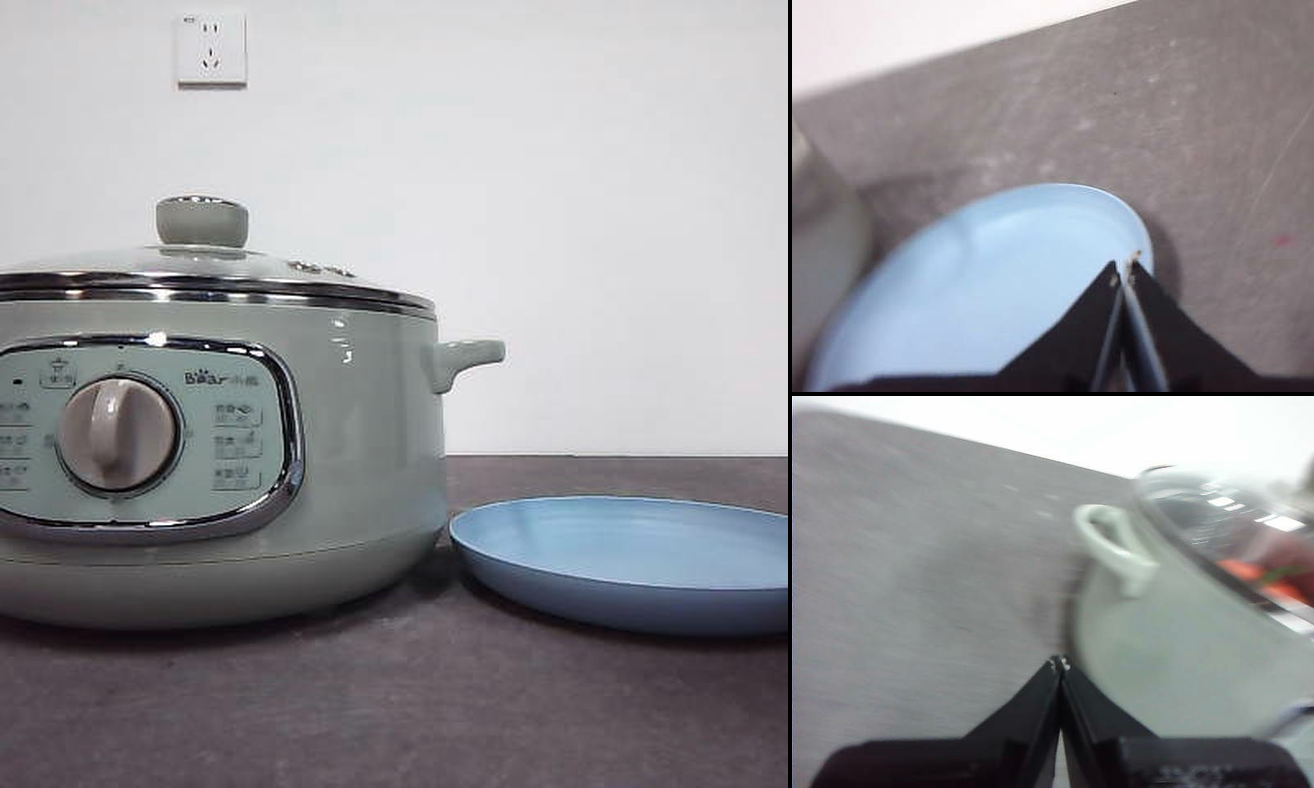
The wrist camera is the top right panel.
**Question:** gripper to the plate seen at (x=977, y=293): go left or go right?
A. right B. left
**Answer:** B

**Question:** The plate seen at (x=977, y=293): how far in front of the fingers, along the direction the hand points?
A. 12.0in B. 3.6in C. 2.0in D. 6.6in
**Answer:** D

